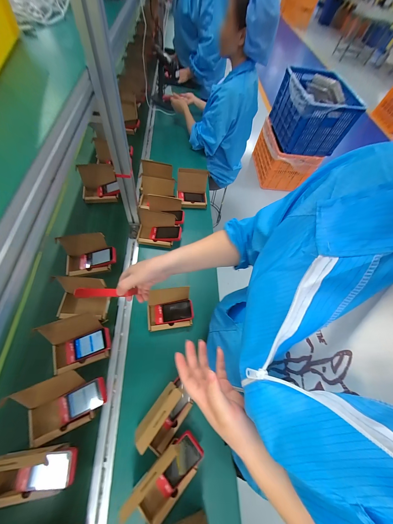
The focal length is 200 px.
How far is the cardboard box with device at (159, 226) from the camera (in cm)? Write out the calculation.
Edge pixels: (138, 230), (182, 230)
Actual size ≈ 16.5 cm
Size in the image = 182 - 138 = 44 px
Depth = focal length * actual size / size in the image = 200 * 16.5 / 44 = 75.0 cm
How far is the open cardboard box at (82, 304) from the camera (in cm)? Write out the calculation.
Edge pixels: (61, 299), (110, 299)
Actual size ≈ 14.9 cm
Size in the image = 110 - 61 = 49 px
Depth = focal length * actual size / size in the image = 200 * 14.9 / 49 = 60.8 cm
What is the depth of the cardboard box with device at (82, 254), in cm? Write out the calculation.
Edge pixels: (56, 238), (115, 262)
Actual size ≈ 22.6 cm
Size in the image = sqrt((115 - 56)^2 + (262 - 238)^2) = 64 px
Depth = focal length * actual size / size in the image = 200 * 22.6 / 64 = 70.6 cm
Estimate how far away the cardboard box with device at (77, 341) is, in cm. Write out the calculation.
Edge pixels: (52, 350), (109, 330)
Actual size ≈ 16.8 cm
Size in the image = sqrt((109 - 52)^2 + (350 - 330)^2) = 60 px
Depth = focal length * actual size / size in the image = 200 * 16.8 / 60 = 56.0 cm
